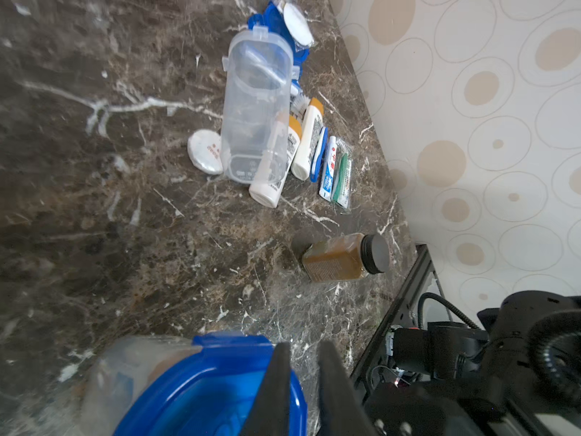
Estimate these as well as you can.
Does the blue lid seen at x=206, y=388 lie on the left-hand or right-hand side of the gripper?

Left

